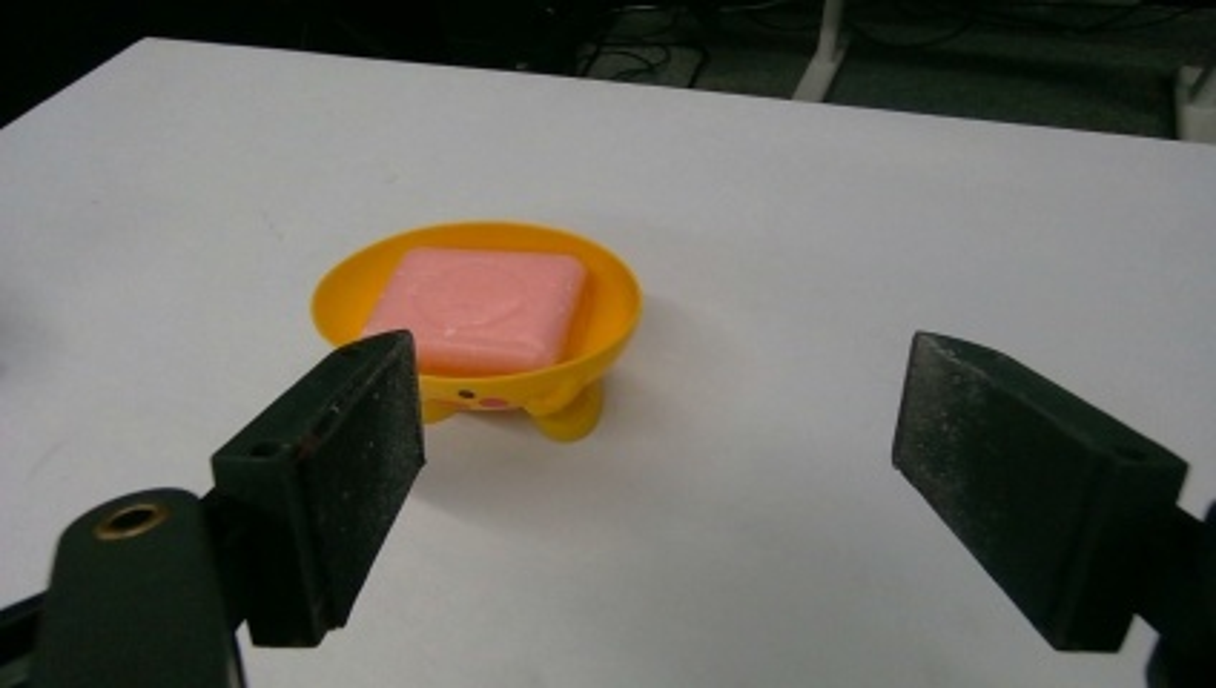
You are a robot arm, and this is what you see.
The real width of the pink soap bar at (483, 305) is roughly 2.9 inches.
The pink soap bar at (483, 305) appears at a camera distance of 8.8 inches.
